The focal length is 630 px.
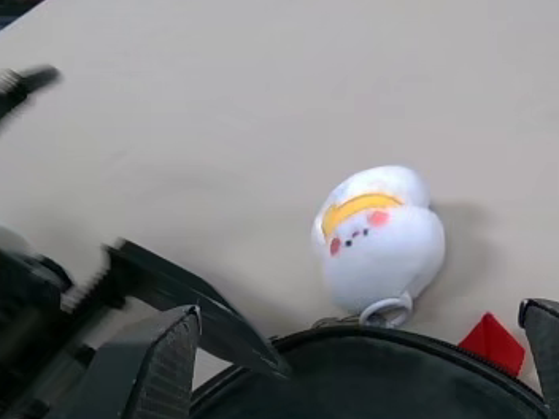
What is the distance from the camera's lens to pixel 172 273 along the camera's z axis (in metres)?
0.20

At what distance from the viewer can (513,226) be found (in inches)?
10.69

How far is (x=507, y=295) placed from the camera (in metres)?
0.25

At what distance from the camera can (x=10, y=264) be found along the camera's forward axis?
0.19m

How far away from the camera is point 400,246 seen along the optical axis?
0.25 metres

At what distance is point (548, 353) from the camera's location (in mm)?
94

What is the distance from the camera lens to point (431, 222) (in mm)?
259

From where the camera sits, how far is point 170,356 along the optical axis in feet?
0.28

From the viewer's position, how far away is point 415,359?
21.8 cm

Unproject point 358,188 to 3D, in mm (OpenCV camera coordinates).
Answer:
(36, -9, 278)

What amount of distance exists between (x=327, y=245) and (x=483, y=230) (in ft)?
0.23

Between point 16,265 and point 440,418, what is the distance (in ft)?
0.48

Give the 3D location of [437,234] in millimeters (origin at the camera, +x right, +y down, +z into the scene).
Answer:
(67, 11, 258)

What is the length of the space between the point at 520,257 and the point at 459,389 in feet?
0.26

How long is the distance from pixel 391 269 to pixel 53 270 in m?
0.13

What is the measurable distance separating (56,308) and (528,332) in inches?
5.54

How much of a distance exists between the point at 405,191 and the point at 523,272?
0.06 m

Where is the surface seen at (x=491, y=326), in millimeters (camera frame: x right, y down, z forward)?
(80, 44, 225)
